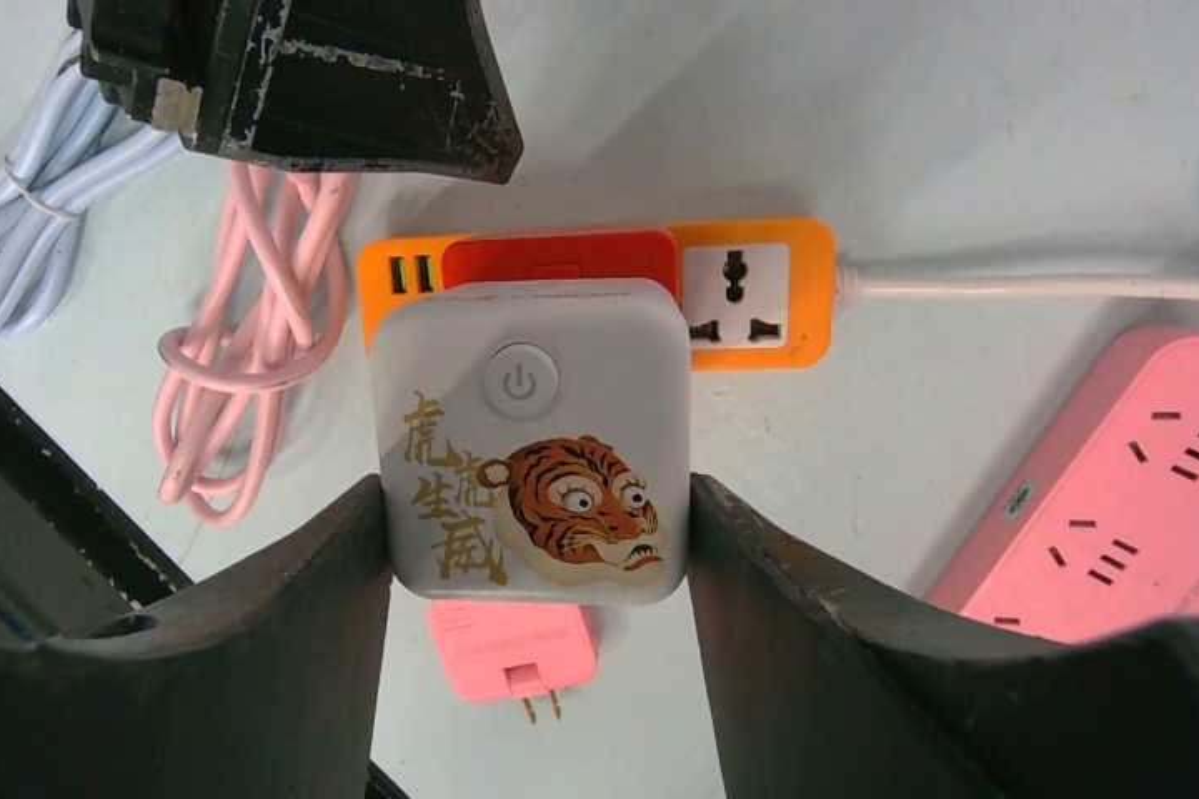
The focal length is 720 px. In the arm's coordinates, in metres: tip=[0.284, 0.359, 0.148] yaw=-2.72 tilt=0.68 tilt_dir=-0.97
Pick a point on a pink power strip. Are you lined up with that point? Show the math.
Pink power strip: at (1104, 548)
Going straight down, the gripper lands at: (541, 484)
Gap right in the image ~ 0.173 m
Gap up in the image ~ -0.049 m
Image right, in the arm's axes = (cos(yaw), sin(yaw)) = (cos(-2.72), sin(-2.72)) = (-0.912, -0.409)
Image up, in the arm's axes = (-sin(yaw), cos(yaw)) = (0.409, -0.912)
Move = gap right * image right + gap up * image up = 0.173 * (-0.912, -0.409) + (-0.049) * (0.409, -0.912) = (-0.178, -0.026) m
Goal = tip + move = (0.284, 0.359) + (-0.178, -0.026) = (0.106, 0.333) m
Distance to move = sqrt((-0.178)**2 + (-0.026)**2) = 0.180 m
Lined up (within 0.02 m)? 0.180 >= 0.02, so no
